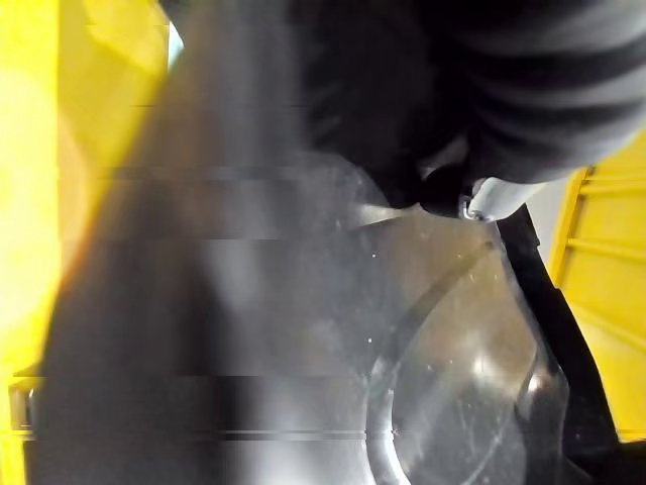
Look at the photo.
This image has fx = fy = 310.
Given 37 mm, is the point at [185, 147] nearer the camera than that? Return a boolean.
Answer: False
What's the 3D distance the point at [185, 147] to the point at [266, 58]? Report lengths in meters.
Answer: Around 0.027 m.
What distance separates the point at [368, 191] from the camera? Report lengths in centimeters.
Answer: Around 8.1 cm.
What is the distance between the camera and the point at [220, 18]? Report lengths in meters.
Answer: Around 0.071 m.
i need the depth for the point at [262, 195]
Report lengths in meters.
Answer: Around 0.071 m.
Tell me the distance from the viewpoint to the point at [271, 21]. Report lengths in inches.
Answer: Around 2.6 in.
